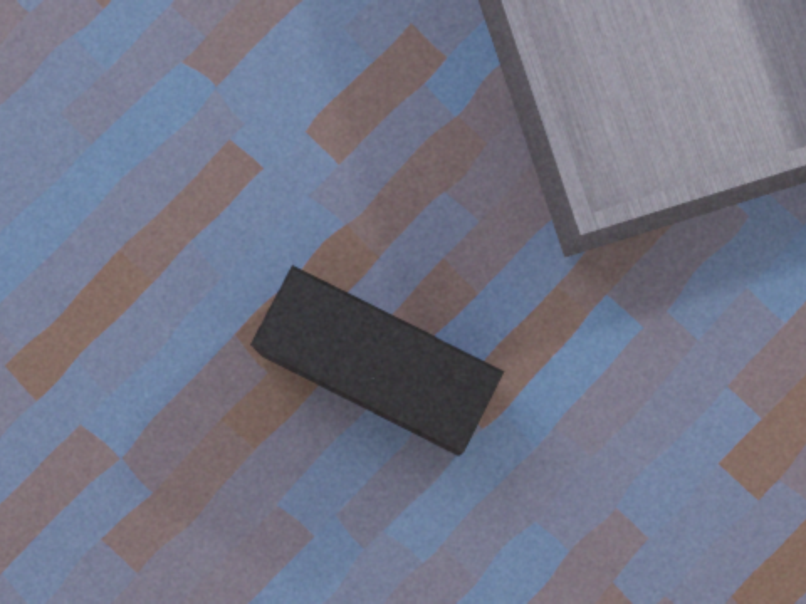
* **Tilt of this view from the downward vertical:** 8°
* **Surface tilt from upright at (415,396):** 90°
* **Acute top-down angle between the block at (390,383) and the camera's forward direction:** 65°
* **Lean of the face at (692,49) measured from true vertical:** 90°
